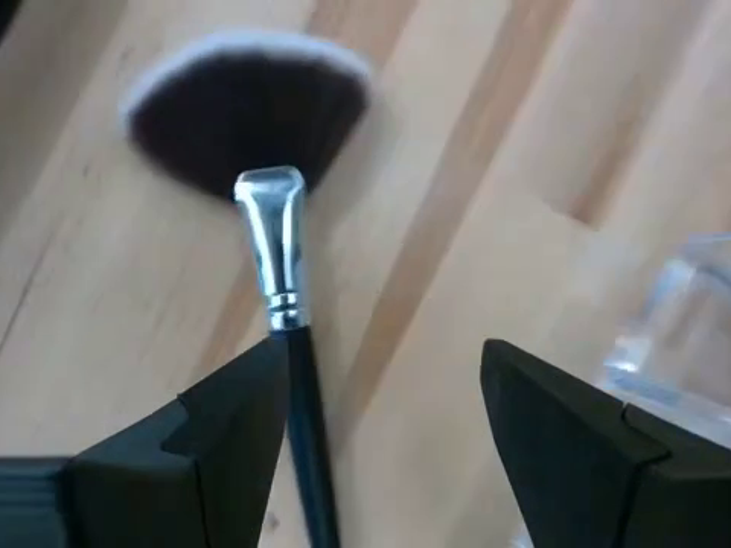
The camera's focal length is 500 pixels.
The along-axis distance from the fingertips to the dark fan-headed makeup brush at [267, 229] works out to 4.3 cm.
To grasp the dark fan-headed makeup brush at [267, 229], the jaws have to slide left.
